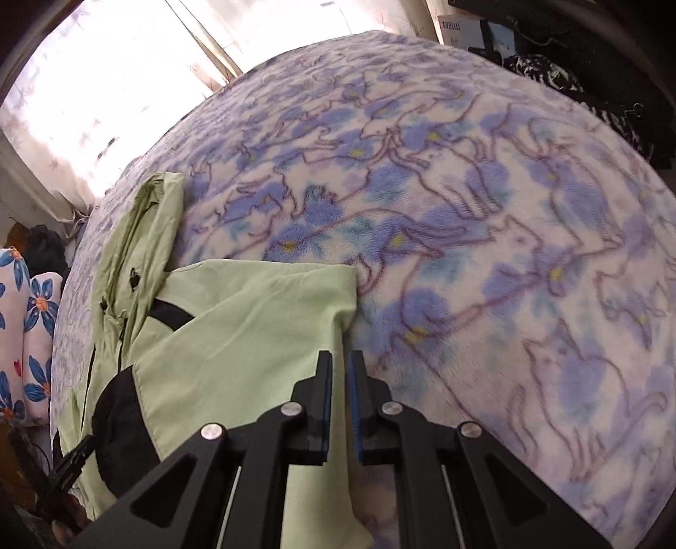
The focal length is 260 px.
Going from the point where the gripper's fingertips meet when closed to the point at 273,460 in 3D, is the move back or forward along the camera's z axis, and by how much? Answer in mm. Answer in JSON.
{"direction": "back", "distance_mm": 77}

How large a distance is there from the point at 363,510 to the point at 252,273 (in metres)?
0.20

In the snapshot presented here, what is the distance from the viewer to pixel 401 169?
0.695 feet

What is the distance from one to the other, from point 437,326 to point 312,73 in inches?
21.03

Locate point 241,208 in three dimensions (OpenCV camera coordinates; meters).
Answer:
(-0.110, -0.093, 0.266)

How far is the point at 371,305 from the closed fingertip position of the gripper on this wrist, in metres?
0.06

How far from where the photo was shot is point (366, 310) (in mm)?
175

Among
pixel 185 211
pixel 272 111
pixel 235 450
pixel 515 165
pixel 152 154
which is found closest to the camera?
pixel 235 450

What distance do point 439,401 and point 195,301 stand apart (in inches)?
8.79

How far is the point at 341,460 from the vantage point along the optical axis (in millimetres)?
122

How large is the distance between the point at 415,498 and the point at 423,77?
0.41m

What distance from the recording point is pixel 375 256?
0.19 meters

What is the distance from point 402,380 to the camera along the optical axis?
0.480ft

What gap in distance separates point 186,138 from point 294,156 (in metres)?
0.46

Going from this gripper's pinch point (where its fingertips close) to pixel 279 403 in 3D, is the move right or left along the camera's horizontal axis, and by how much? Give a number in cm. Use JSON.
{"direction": "left", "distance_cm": 3.9}

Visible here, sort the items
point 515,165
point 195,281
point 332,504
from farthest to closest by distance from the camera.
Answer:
point 195,281 → point 515,165 → point 332,504

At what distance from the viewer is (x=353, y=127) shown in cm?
26.3

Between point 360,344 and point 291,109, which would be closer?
point 360,344

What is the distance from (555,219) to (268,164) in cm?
30.6

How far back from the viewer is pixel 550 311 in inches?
4.82

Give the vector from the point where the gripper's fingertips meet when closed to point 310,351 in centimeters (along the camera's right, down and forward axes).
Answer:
(-1.9, 0.2, 3.2)

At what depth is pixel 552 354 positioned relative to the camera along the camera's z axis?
0.11m

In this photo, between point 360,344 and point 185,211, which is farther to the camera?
point 185,211

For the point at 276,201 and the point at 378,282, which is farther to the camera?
the point at 276,201

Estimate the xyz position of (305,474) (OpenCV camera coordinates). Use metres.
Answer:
(-0.018, 0.099, 0.114)

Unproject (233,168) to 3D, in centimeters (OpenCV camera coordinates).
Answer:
(-15.2, -17.5, 31.8)

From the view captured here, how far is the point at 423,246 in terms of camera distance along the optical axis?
6.93 inches
